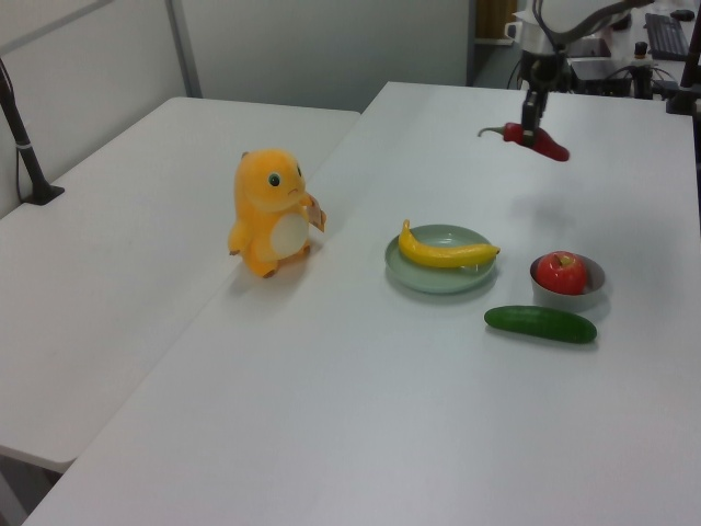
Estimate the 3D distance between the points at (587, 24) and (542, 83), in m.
0.20
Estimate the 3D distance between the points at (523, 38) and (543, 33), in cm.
4.3
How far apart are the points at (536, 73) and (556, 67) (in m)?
0.04
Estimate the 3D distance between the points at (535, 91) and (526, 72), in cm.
3.7
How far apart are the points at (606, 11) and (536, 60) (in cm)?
20.7
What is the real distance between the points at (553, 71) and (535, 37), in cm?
7.2
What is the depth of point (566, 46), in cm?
115.5
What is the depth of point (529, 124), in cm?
122.6
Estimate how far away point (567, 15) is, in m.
1.00
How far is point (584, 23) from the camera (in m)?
0.99
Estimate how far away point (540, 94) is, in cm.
120.0
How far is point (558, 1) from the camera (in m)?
1.00
